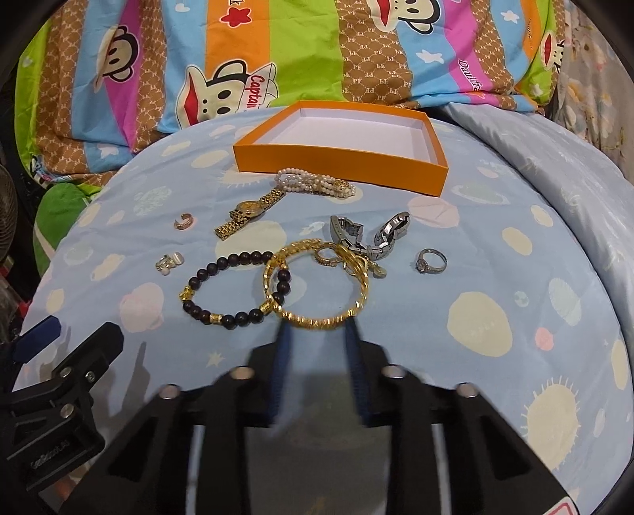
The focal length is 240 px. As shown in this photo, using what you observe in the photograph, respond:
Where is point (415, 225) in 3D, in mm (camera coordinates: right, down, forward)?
(74, -32, 176)

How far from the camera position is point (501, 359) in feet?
0.347

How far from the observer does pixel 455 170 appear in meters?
0.235

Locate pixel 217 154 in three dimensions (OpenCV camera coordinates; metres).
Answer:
(-0.131, -0.146, 0.276)

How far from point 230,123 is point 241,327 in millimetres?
382

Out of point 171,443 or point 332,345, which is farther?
point 332,345

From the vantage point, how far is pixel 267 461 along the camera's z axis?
8.4 centimetres

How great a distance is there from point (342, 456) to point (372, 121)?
1.322ft

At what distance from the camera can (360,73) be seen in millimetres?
384

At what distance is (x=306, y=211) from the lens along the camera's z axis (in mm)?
189

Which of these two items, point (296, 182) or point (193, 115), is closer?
point (296, 182)

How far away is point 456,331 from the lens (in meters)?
0.121

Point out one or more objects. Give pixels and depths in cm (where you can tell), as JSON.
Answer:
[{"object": "empty orange box", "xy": [341, 153], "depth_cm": 19.1}, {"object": "pearl bracelet", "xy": [313, 183]}, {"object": "gold bangle", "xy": [317, 285]}, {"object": "gold watch", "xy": [250, 212], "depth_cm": 18.4}, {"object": "silver ring", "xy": [430, 262]}, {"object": "dark bead bracelet", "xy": [234, 289]}]

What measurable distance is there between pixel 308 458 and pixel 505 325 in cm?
13.6

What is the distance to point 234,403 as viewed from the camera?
6.2cm

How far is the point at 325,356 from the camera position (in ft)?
0.387

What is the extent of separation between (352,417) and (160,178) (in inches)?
12.80

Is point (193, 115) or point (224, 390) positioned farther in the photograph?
point (193, 115)
